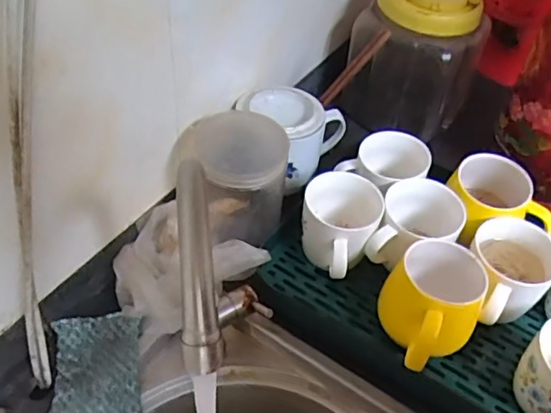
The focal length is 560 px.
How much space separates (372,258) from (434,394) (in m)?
0.144

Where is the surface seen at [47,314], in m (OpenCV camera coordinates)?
(-0.226, 0.107, 0.551)

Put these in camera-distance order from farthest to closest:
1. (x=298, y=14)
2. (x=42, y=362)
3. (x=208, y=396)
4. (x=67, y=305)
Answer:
(x=298, y=14) > (x=67, y=305) > (x=42, y=362) > (x=208, y=396)

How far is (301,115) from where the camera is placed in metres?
0.657

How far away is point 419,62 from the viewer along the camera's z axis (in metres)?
0.705

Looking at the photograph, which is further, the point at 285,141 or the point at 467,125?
the point at 467,125

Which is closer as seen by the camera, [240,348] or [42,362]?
[42,362]

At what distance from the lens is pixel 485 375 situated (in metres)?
0.544

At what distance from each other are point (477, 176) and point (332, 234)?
20.1 centimetres

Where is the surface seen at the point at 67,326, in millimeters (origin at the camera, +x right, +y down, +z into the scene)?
(-208, 120, 558)

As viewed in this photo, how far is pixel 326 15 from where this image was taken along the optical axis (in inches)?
30.62

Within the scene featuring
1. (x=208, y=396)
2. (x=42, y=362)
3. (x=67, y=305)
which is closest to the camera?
(x=208, y=396)

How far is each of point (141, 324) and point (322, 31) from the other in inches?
19.15

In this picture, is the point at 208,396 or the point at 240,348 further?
the point at 240,348

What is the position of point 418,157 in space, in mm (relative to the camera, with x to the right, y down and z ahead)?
(170, -59, 660)

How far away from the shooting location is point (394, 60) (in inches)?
28.30

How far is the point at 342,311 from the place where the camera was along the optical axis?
585 millimetres

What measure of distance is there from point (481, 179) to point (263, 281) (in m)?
0.279

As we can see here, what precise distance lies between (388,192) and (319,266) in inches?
4.37

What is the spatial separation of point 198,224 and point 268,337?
30.7cm

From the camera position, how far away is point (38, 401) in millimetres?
526

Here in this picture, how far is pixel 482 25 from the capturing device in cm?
71.2

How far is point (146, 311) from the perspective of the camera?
556 millimetres
